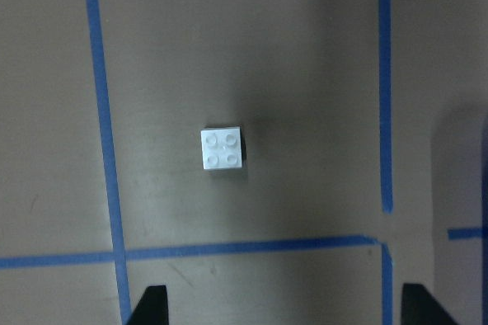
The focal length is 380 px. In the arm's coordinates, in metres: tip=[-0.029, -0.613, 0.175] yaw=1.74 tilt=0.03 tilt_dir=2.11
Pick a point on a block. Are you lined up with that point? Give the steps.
Block: pixel (220, 143)
Where the gripper would land: (266, 195)
Offset right in the image ≈ -0.037 m
Offset up in the image ≈ 0.049 m
Image right, in the arm's axes = (cos(yaw), sin(yaw)) = (cos(1.74), sin(1.74)) = (-0.168, 0.986)
Image up, in the arm's axes = (-sin(yaw), cos(yaw)) = (-0.986, -0.168)
Move = offset right · image right + offset up · image up = -0.037 · (-0.168, 0.986) + 0.049 · (-0.986, -0.168) = (-0.042, -0.045) m
Target = tip + move = (-0.029, -0.613) + (-0.042, -0.045) = (-0.071, -0.658) m
Distance to move = √((-0.042)² + (-0.045)²) = 0.062 m
Lined up (within 0.02 m)? 0.062 ≥ 0.02, so no
